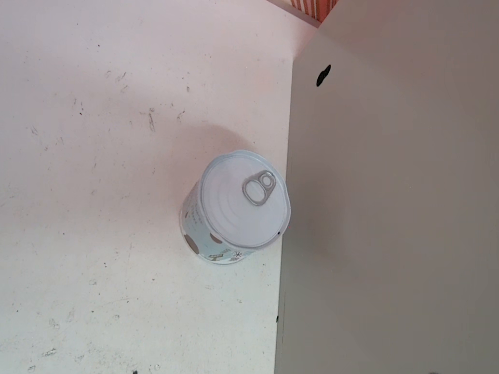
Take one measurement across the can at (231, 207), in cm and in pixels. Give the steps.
Real size ≈ 7.0 cm
Edge pixels: (197, 181), (275, 240)
Size in the image = √((275 − 197)² + (240 − 181)²) = 98 px
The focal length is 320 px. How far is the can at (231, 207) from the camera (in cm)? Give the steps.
Depth = focal length × real size ÷ size in the image = 320 × 7.0 ÷ 98 = 22.9 cm
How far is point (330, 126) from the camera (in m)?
0.287
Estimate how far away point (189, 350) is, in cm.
25.3
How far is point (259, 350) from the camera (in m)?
0.279
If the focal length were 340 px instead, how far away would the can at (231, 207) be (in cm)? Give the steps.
Depth = focal length × real size ÷ size in the image = 340 × 7.0 ÷ 98 = 24.3 cm
